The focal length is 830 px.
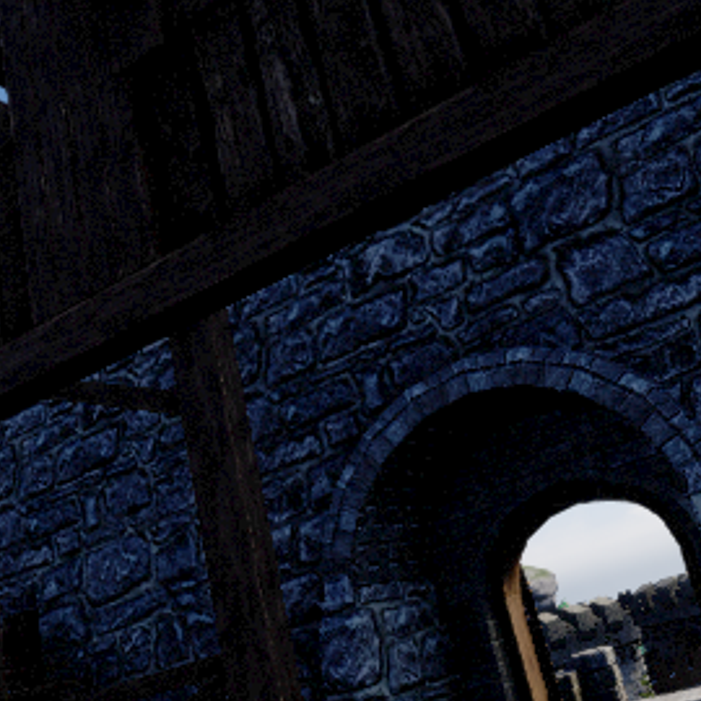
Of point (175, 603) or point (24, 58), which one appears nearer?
point (24, 58)

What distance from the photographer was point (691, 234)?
230 inches

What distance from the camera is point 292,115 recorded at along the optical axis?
2371 mm

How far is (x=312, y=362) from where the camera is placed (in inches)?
297

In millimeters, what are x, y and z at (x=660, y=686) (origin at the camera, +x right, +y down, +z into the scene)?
(21982, 23641, 56064)

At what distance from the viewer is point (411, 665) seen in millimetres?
7053

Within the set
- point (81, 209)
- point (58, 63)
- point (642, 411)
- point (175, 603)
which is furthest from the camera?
point (175, 603)

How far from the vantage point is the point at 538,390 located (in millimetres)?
6475

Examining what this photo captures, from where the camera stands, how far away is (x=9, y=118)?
10.0ft

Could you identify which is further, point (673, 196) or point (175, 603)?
point (175, 603)

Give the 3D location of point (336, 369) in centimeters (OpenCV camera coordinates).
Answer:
(-9, 17, 739)

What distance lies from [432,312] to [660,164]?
215 cm

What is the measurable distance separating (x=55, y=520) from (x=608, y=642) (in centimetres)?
5037

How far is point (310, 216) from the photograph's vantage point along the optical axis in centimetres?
220

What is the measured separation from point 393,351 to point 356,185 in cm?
498

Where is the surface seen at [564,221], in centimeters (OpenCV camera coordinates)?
(171, -101, 642)

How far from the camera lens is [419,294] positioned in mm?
7047

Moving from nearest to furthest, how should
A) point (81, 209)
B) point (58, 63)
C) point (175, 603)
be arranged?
point (81, 209) → point (58, 63) → point (175, 603)

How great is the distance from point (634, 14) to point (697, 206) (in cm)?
450

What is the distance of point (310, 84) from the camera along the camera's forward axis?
2.35 metres

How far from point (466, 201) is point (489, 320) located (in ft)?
3.53

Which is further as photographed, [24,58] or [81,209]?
[24,58]

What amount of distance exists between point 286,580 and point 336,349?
6.74 feet
